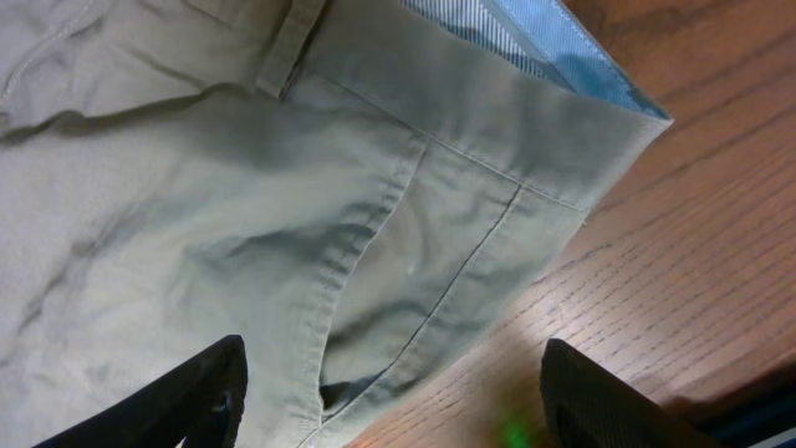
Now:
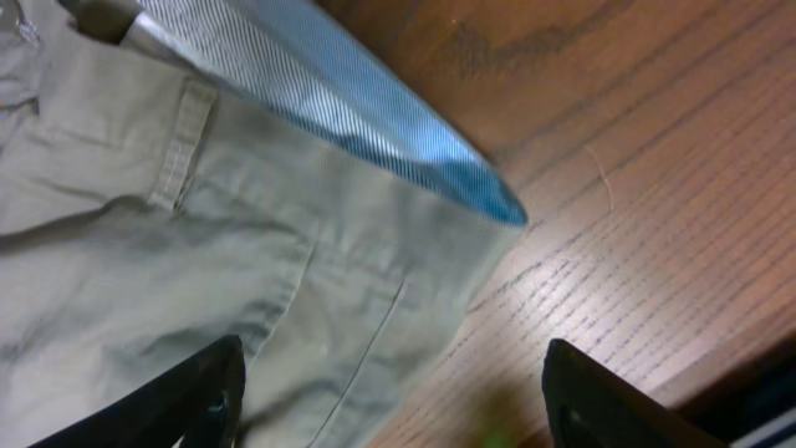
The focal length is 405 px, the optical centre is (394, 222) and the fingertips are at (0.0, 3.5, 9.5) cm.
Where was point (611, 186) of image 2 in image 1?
[694, 176]
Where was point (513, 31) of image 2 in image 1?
[631, 7]
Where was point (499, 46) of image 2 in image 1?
[615, 21]
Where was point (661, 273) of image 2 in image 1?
[724, 267]
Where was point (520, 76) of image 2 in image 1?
[631, 53]
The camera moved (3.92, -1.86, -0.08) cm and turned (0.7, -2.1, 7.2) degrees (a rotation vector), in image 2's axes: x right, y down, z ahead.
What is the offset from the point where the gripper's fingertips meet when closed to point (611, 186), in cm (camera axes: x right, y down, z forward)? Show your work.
In image 1: (694, 176)
Lens distortion: small
Without the rotation = (694, 176) rotated by (-0.7, 2.1, -7.2) degrees = (709, 141)
Shift in x = 709 - 611 = 98 px
Pixels from centre = 709 - 394 = 315 px
Depth = (focal length · move right - pixels from centre · move ahead) / shift = (405 · 3.92 - 315 · (-0.08)) / 98 = (1587.6 - (-25.2)) / 98 = 1612.8 / 98 = 16.5 cm
Right of the camera = (x - centre x) · depth / focal length = (611 - 394) · 16.5 / 405 = 8.8 cm
Down from the camera = (y - centre y) · depth / focal length = (186 - 222) · 16.5 / 405 = -1.5 cm
Offset = (right, down, depth) - fingertips = (8.8, -1.5, 16.5) - (0.0, 3.5, 9.5) = (8.8, -5.0, 7.0) cm
Is that point where the fingertips would close? no
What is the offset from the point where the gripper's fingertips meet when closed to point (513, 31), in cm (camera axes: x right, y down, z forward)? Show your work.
In image 1: (631, 7)
Lens distortion: small
Without the rotation = (631, 7) rotated by (-0.7, 2.1, -7.2) degrees = (620, -20)
Shift in x = 620 - 513 = 107 px
Pixels from centre = 620 - 394 = 226 px
Depth = (focal length · move right - pixels from centre · move ahead) / shift = (405 · 3.92 - 226 · (-0.08)) / 107 = (1587.6 - (-18.08)) / 107 = 1605.68 / 107 = 15.0 cm
Right of the camera = (x - centre x) · depth / focal length = (513 - 394) · 15.0 / 405 = 4.4 cm
Down from the camera = (y - centre y) · depth / focal length = (31 - 222) · 15.0 / 405 = -7.1 cm
Offset = (right, down, depth) - fingertips = (4.4, -7.1, 15.0) - (0.0, 3.5, 9.5) = (4.4, -10.6, 5.5) cm
Is that point where the fingertips would close? no
